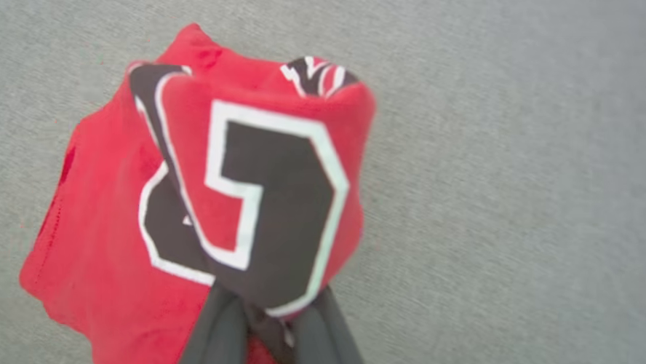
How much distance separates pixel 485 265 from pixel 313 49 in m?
0.180

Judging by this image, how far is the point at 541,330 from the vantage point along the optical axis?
0.752 feet

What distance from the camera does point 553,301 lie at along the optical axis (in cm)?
23.4

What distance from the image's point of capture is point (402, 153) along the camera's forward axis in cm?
24.3

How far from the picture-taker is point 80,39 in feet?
0.778

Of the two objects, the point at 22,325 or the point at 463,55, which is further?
the point at 463,55

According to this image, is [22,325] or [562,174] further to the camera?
[562,174]

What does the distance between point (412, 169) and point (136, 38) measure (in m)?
0.212

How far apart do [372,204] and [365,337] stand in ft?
0.267

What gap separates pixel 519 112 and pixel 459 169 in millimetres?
62

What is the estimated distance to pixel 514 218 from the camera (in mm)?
243

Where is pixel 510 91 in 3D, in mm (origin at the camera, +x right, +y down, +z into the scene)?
(126, -61, 268)

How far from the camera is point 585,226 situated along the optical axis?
9.82 inches

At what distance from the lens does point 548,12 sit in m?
0.296

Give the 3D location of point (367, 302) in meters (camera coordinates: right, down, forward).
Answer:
(0.027, 0.073, 0.218)

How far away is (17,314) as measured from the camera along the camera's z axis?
0.196 metres

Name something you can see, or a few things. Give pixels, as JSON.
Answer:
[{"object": "garment", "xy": [237, 188]}]
